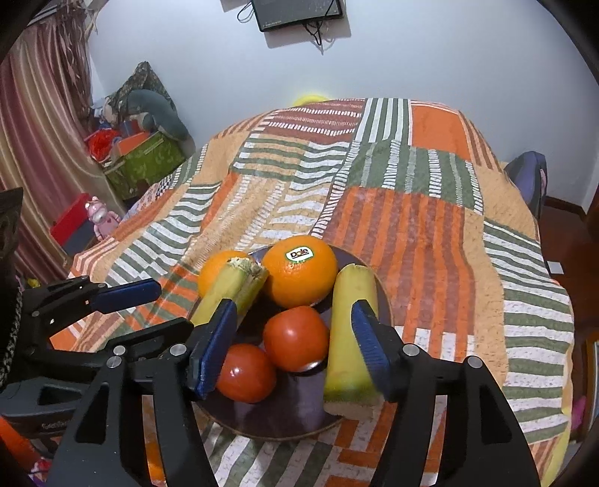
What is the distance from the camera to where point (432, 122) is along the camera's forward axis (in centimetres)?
34.0

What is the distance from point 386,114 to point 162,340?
1.626ft

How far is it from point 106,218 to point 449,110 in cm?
119.8

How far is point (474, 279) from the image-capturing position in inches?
6.54

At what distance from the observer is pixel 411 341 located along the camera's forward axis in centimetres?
15.5

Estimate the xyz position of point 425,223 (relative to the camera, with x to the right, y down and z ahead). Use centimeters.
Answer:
(15.6, -3.0, 24.0)

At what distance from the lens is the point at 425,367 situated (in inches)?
2.46

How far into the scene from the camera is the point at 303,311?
157mm

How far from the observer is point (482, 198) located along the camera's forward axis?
0.235 m

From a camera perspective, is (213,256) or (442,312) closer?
(442,312)

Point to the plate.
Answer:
[382,296]

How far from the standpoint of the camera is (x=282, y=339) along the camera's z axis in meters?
0.147

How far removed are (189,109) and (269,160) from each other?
1.264 meters

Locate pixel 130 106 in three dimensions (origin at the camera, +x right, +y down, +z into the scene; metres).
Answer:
(-1.053, -0.920, 1.012)

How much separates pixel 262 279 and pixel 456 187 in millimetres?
275

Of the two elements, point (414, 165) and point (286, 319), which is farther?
point (414, 165)

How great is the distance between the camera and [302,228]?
0.283 m
